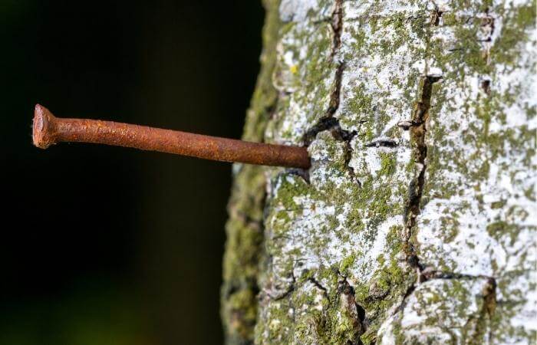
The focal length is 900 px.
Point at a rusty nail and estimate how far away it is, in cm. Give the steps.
Pixel: (163, 141)
Opposite edges: (34, 125), (308, 159)
Size in the image = sqrt((308 - 34)^2 + (159 - 125)^2) = 276 px
Real size: about 5.2 cm
Distance = focal length * real size / size in the image = 900 * 5.2 / 276 = 17.0 cm
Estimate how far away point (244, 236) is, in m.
0.22
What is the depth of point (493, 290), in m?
0.15
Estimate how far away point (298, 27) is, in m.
0.19
